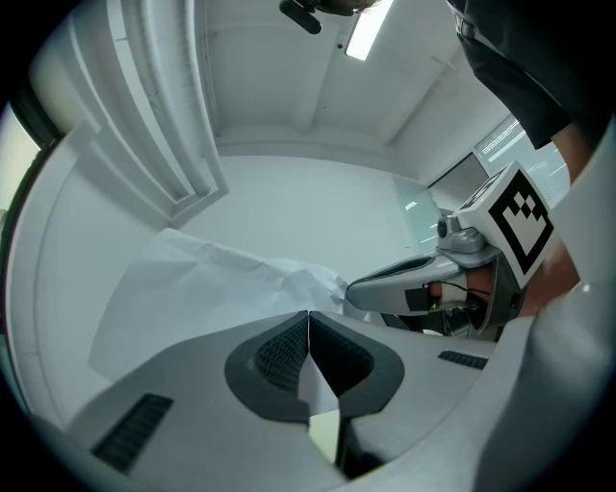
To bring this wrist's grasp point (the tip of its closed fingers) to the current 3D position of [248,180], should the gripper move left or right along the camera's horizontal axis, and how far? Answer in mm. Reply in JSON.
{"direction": "left", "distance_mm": 632}

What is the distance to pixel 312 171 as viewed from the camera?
1614 millimetres

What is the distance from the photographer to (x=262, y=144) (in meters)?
1.672

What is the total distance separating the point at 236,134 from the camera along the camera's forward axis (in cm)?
167.2

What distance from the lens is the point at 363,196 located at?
166.2 cm

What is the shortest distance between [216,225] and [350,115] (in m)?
2.602

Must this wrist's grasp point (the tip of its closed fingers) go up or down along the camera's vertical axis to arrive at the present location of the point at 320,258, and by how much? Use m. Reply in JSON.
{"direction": "down", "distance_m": 0.076}

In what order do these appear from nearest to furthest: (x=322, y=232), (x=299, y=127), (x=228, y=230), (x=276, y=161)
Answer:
(x=228, y=230) < (x=322, y=232) < (x=276, y=161) < (x=299, y=127)

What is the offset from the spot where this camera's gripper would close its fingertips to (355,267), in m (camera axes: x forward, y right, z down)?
(1.198, 0.431, 0.166)

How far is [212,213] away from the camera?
3.855 feet

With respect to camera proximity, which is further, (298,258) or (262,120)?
(262,120)

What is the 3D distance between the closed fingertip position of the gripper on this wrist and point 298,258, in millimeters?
1109

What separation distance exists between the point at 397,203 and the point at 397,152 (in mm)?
1615

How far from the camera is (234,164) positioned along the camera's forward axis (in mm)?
1416

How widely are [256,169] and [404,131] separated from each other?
287.0cm

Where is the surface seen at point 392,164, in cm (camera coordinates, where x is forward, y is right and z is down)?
(221.9, 151.0, -144.3)

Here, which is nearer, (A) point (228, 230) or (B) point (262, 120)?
(A) point (228, 230)

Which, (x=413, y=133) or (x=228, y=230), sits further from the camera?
(x=413, y=133)

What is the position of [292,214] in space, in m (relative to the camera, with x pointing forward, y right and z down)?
(1.341, -0.156, -0.279)

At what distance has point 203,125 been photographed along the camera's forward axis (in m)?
0.609

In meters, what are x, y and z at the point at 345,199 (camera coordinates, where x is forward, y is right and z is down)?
(1.571, 0.411, -0.509)

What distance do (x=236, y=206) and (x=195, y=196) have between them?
47.2cm

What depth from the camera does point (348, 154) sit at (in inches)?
78.75

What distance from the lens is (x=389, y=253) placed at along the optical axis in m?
1.466

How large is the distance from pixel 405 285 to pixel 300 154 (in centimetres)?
206.4

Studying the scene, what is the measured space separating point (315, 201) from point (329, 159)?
0.865m

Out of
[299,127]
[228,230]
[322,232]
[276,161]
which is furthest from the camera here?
[299,127]
